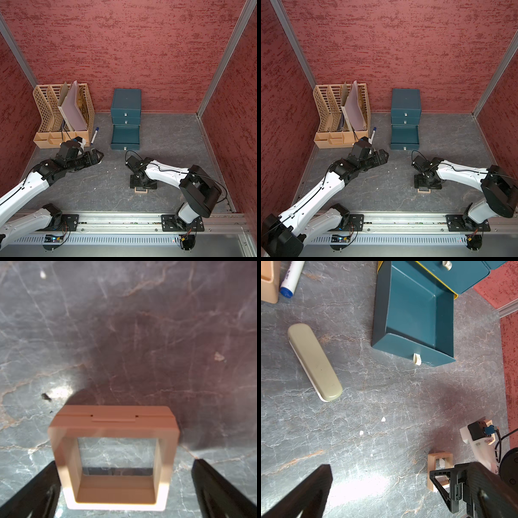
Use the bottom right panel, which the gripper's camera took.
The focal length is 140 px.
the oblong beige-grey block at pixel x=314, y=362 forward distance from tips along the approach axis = 12.5 cm
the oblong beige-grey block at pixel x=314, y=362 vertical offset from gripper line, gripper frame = 3.0 cm up
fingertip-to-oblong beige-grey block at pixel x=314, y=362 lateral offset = 11.4 cm left
